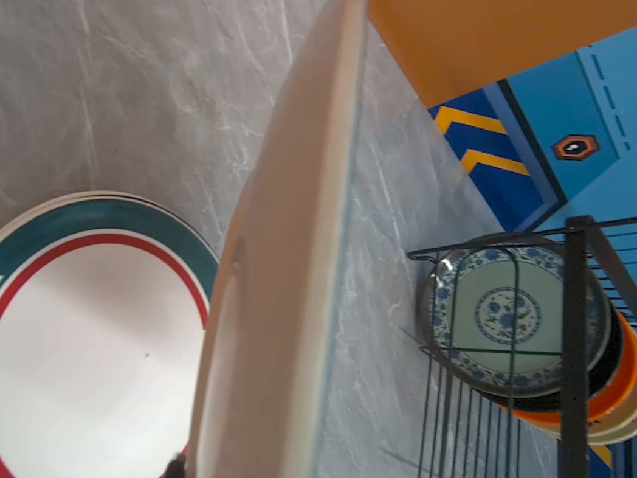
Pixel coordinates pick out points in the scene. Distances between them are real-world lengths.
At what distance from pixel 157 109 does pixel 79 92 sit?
0.056m

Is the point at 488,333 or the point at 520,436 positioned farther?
the point at 520,436

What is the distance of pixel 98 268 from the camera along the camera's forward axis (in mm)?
201

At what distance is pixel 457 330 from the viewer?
1.600ft

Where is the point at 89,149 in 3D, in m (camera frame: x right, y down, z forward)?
(-0.141, -0.053, 0.228)

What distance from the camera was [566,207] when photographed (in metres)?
0.726

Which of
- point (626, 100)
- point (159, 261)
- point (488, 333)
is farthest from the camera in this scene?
point (626, 100)

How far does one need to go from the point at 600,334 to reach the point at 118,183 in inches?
16.47

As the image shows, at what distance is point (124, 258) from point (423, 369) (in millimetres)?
387

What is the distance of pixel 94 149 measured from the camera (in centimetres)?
23.0

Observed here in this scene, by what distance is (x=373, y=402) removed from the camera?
42.6 centimetres

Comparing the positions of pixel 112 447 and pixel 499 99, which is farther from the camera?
pixel 499 99

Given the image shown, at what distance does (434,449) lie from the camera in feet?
1.642

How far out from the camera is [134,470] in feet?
0.660

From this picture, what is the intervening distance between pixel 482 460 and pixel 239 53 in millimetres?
547

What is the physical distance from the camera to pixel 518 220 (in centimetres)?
77.1

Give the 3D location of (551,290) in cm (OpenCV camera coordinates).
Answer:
(20.9, 4.7, 46.3)

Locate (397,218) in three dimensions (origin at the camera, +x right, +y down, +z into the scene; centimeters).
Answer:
(8.1, -2.2, 50.4)

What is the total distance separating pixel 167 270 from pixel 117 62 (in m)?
0.136

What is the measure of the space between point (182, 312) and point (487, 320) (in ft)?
1.139

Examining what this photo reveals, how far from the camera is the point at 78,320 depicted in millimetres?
188

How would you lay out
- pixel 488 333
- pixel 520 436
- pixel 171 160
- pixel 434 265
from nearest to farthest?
pixel 171 160 → pixel 488 333 → pixel 434 265 → pixel 520 436

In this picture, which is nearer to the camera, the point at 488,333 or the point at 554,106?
the point at 488,333
